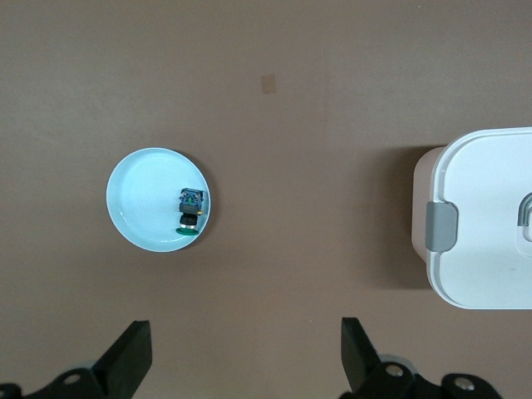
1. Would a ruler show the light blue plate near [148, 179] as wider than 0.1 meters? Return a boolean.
true
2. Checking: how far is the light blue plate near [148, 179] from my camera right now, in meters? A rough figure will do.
approx. 0.57 meters
